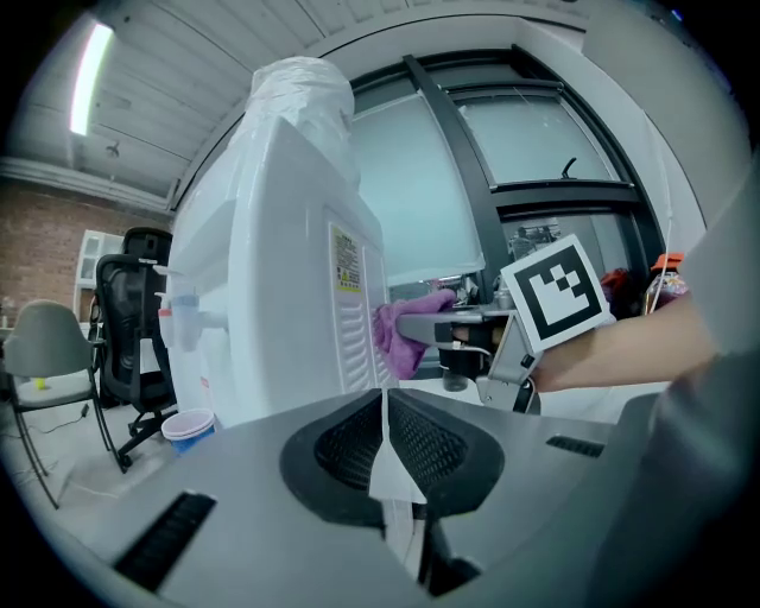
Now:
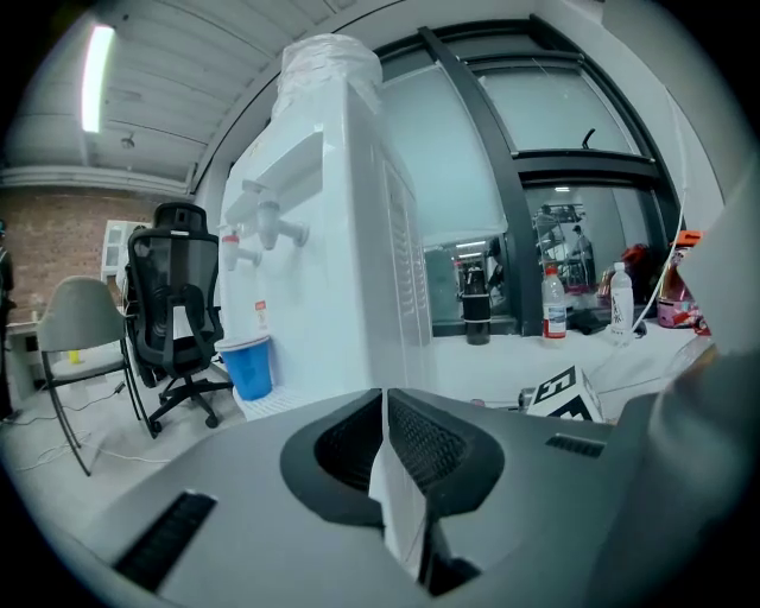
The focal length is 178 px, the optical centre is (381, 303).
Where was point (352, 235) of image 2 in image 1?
[258, 372]
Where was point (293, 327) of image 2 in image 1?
[234, 420]
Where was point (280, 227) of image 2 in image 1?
[202, 321]
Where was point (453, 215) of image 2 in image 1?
[428, 252]
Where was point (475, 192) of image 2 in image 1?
[451, 228]
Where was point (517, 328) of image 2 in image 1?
hidden
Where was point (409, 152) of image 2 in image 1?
[385, 185]
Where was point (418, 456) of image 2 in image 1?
on the gripper
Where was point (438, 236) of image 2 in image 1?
[412, 275]
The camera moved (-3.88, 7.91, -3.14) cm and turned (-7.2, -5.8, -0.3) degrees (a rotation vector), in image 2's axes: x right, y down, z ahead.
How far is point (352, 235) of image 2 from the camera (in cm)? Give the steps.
Same point in image 1: (258, 372)
Lens distortion: too large to triangulate
Estimated depth ≈ 13.0 cm
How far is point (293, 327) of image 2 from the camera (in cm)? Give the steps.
Same point in image 1: (234, 420)
Lens distortion: too large to triangulate
Estimated depth ≈ 20.6 cm
